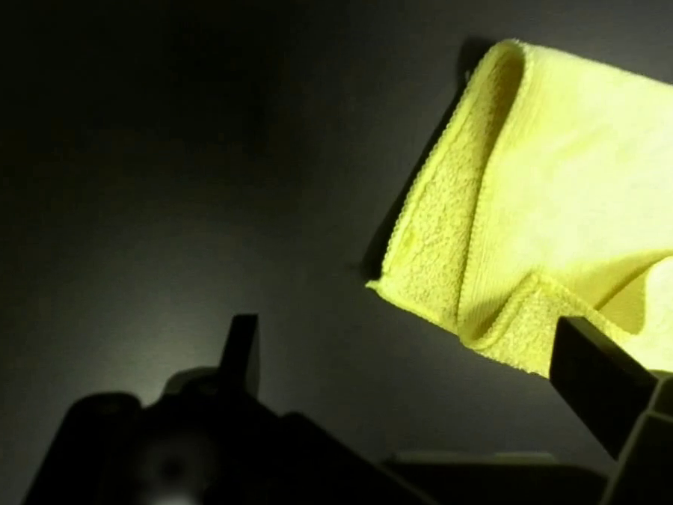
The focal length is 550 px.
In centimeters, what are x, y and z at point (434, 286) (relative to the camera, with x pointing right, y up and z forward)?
(4.1, -1.4, 23.5)

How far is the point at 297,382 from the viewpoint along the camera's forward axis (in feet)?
0.85

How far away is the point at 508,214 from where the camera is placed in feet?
0.75

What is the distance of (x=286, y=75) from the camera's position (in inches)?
8.37

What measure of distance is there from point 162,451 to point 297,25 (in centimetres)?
16.2

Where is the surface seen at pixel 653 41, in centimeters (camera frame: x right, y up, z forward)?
(13.1, 8.8, 23.8)

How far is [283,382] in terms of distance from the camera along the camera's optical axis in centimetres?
25.8

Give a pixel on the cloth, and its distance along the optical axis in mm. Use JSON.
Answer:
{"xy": [631, 173], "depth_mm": 236}

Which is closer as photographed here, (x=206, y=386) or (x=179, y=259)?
(x=206, y=386)

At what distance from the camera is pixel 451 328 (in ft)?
0.77

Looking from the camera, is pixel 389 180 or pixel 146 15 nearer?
pixel 146 15

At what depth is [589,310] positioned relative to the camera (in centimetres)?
23.5

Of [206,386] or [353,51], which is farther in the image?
[353,51]

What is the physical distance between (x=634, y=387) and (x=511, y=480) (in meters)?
0.05

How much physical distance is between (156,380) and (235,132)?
0.12 meters

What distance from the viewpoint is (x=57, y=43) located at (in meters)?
0.19

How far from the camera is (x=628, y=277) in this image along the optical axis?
24.6 centimetres

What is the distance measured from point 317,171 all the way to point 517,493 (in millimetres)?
160
